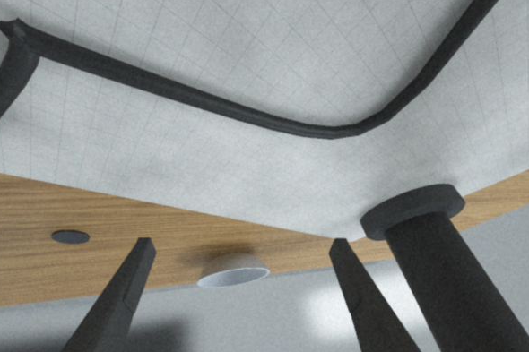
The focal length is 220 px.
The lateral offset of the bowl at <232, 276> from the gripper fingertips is 1.7cm left.
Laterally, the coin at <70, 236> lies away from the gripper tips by 13.2cm left.
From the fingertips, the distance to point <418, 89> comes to 10.6cm.
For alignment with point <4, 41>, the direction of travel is left.
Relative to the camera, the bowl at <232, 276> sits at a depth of 31.7cm.
